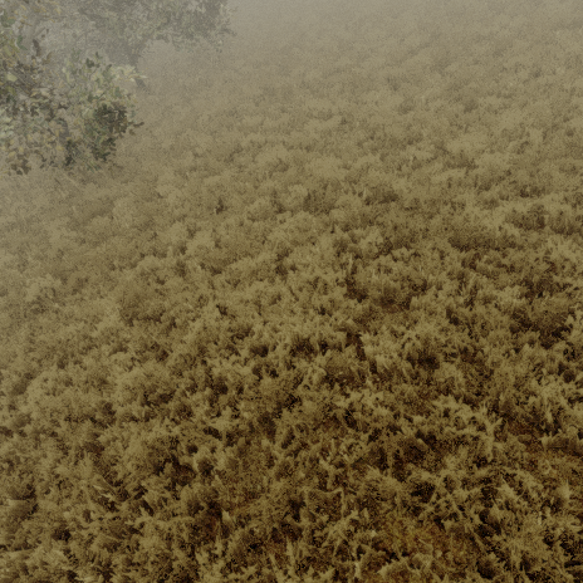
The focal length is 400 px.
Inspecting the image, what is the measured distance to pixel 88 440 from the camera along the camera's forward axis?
17.6 ft

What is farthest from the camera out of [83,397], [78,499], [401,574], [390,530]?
[83,397]

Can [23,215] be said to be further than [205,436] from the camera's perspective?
Yes

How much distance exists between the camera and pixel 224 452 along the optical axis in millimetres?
4745

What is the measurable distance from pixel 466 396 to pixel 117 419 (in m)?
4.51

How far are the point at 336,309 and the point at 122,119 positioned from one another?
757 centimetres

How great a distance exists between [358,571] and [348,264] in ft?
14.8

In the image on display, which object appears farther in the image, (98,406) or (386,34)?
(386,34)

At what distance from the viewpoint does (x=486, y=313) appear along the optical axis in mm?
5561

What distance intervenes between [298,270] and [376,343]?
6.60 ft

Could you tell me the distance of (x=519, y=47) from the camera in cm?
1127

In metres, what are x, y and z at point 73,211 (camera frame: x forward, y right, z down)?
(10.17, -5.73, -2.12)

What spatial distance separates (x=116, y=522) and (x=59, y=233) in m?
6.80

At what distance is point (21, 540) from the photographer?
184 inches

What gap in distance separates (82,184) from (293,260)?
8234 millimetres

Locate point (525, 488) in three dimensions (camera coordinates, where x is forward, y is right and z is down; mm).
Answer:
(4031, 2198, 1835)

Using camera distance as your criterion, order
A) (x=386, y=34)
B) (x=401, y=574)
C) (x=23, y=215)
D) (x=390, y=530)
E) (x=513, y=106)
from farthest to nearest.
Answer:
1. (x=386, y=34)
2. (x=23, y=215)
3. (x=513, y=106)
4. (x=390, y=530)
5. (x=401, y=574)

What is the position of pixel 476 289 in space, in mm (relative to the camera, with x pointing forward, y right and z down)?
(6179, 2762, -55)

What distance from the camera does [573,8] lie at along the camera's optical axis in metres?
12.9

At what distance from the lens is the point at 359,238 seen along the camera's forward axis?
729cm

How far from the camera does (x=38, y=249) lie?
29.5ft

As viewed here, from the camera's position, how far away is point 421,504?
3957 millimetres

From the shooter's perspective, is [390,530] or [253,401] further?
[253,401]
